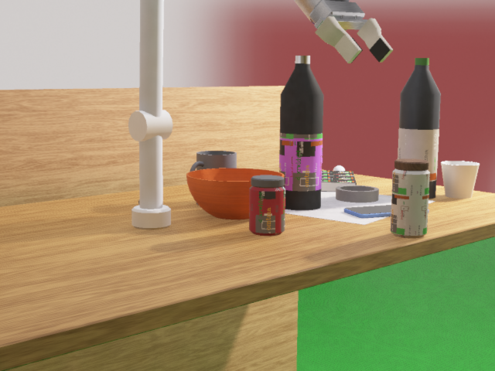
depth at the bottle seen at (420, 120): 1.69 m.
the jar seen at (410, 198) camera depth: 1.31 m.
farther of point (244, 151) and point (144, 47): Point (244, 151).
